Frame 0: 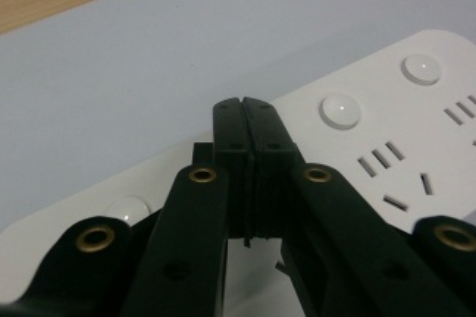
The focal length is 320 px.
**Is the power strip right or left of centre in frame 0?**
right

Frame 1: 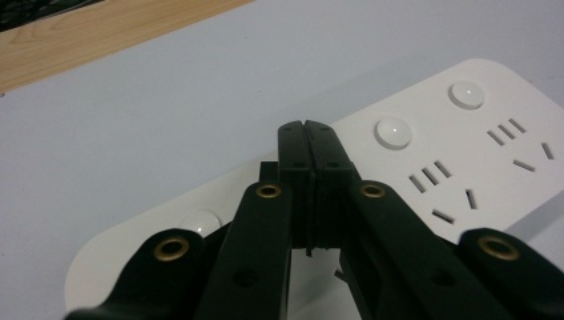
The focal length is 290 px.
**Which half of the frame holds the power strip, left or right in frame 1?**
right

